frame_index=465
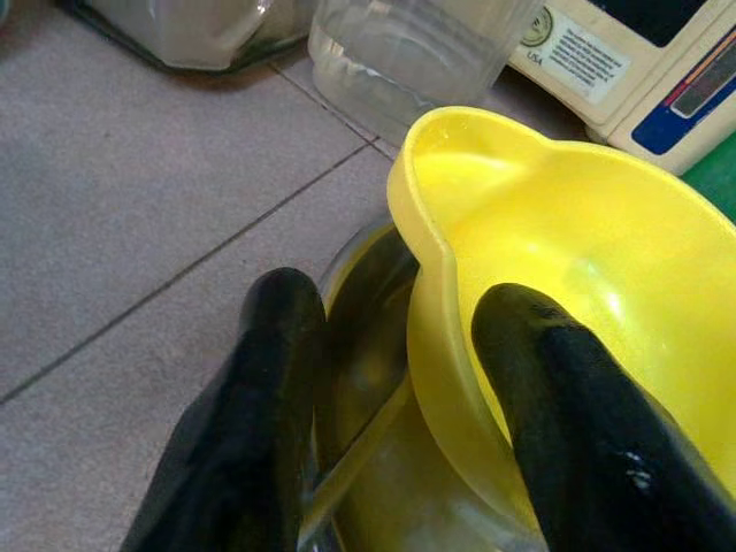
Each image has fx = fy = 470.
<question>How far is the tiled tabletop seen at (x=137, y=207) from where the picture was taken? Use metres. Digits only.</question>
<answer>0.157</answer>
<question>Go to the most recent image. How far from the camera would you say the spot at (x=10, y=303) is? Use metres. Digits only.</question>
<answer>0.129</answer>
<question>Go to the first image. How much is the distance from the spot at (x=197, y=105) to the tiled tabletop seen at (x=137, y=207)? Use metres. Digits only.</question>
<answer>0.059</answer>
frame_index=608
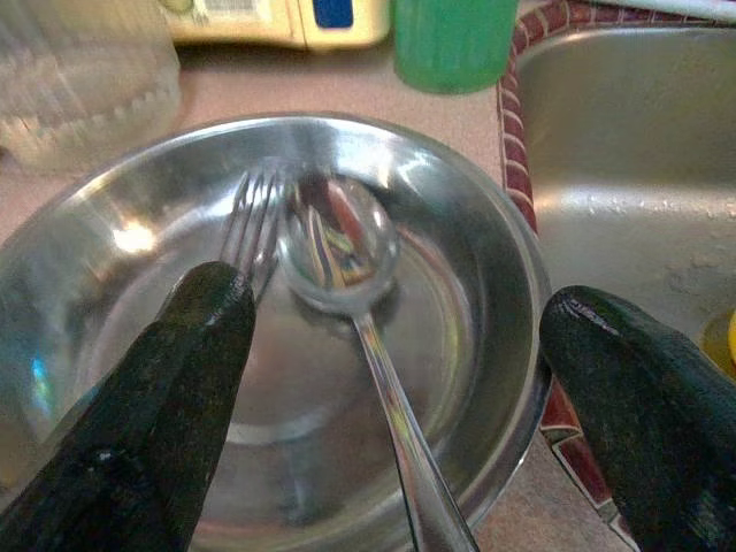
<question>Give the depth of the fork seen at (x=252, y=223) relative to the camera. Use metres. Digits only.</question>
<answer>0.171</answer>
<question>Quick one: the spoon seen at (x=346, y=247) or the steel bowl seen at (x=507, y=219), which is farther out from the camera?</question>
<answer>spoon</answer>
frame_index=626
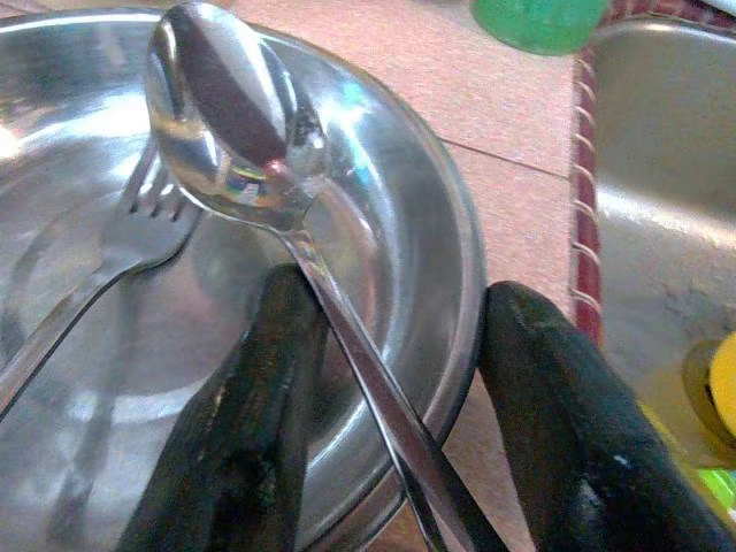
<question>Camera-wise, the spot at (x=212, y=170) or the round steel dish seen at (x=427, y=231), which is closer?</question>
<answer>spot at (x=212, y=170)</answer>
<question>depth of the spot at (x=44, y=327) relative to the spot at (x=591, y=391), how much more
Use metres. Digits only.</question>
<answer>0.052</answer>
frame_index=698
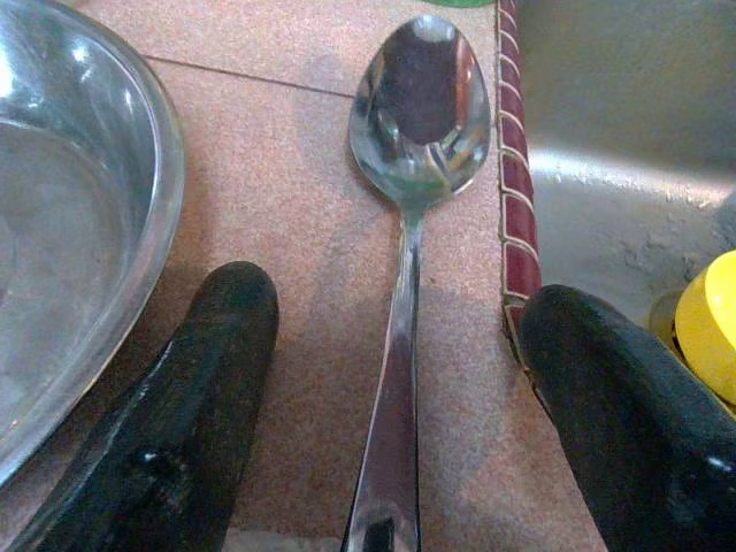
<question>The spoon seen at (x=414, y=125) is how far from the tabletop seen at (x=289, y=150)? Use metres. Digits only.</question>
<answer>0.042</answer>
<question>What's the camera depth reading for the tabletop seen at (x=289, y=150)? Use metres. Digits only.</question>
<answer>0.142</answer>
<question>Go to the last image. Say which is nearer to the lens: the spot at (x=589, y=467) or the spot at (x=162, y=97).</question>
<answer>spot at (x=589, y=467)</answer>
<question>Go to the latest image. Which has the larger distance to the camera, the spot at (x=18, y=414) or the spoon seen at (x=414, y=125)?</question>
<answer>spoon seen at (x=414, y=125)</answer>
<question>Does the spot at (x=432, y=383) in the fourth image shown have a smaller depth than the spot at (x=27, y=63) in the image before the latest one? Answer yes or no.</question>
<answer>Yes.</answer>
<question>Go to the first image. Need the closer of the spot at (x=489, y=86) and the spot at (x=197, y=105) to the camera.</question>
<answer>spot at (x=197, y=105)</answer>
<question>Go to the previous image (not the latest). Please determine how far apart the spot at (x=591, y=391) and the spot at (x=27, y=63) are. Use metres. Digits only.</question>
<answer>0.174</answer>
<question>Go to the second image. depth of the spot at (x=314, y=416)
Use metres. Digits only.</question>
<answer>0.138</answer>
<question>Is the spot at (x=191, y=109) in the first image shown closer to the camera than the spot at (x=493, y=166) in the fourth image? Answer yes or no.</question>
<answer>No.</answer>
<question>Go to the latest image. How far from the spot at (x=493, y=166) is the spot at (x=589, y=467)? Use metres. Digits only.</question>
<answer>0.100</answer>
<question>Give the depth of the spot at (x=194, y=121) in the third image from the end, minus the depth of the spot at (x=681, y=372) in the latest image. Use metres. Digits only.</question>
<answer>0.167</answer>
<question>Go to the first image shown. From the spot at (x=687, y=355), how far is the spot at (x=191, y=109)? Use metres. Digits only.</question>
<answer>0.204</answer>
